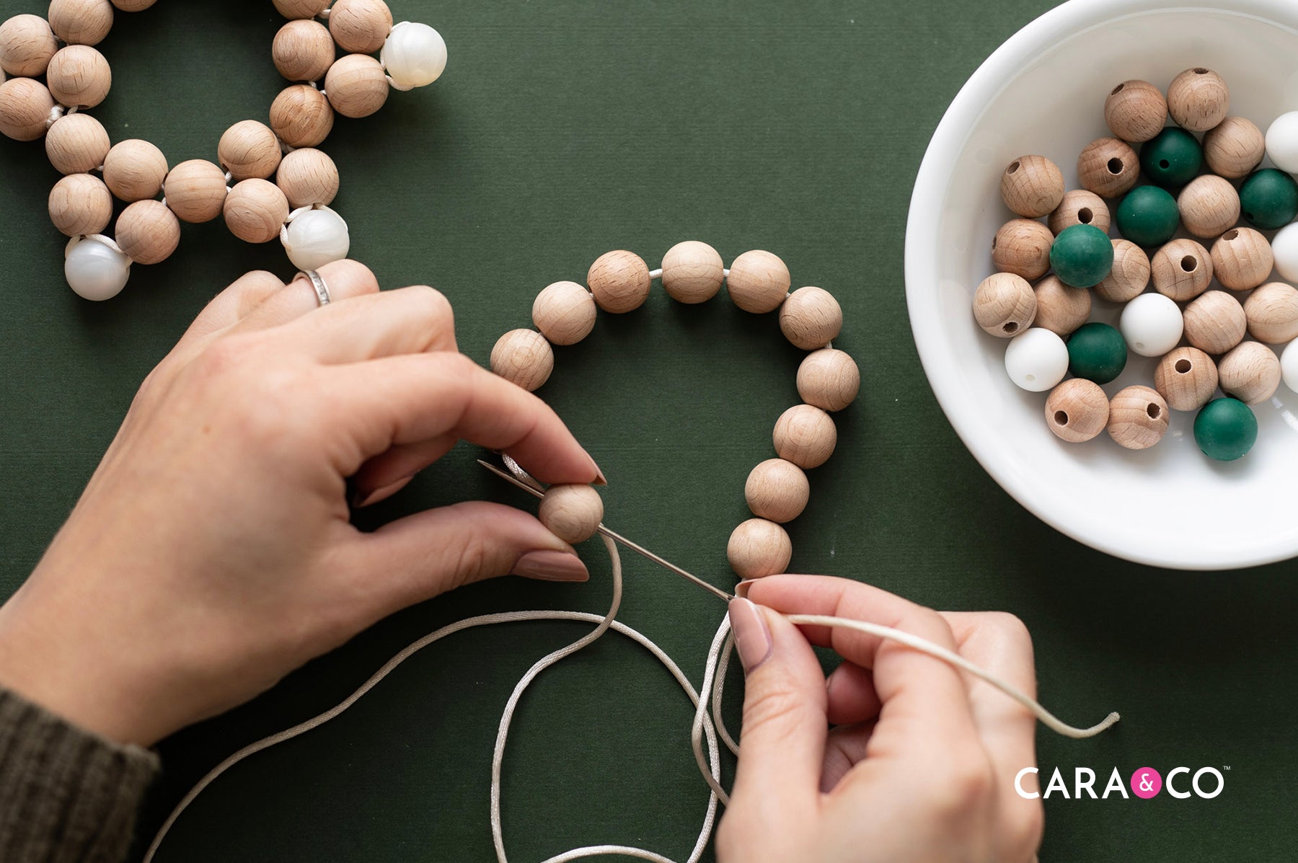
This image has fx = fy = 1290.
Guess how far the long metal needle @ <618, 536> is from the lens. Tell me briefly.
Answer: The camera is 30.4 cm from the long metal needle @ <618, 536>.
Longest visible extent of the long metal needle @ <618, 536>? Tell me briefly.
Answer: Looks like 6.8 cm.
